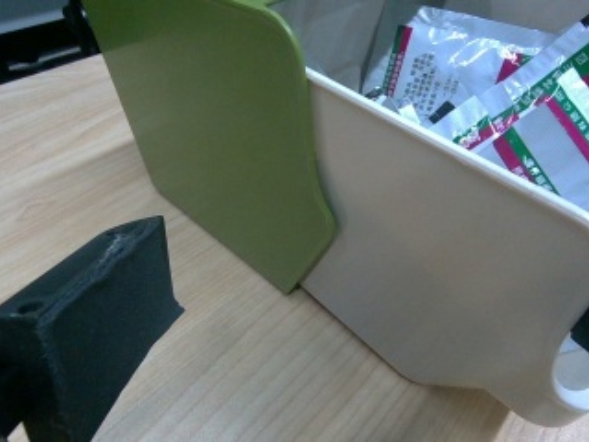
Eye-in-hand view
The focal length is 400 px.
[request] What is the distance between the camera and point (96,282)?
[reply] 2.6 inches
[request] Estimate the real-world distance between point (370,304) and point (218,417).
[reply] 2.9 inches
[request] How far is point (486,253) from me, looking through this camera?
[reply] 3.1 inches
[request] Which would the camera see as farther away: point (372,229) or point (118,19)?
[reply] Point (118,19)
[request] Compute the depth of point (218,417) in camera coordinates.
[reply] 6.2 inches
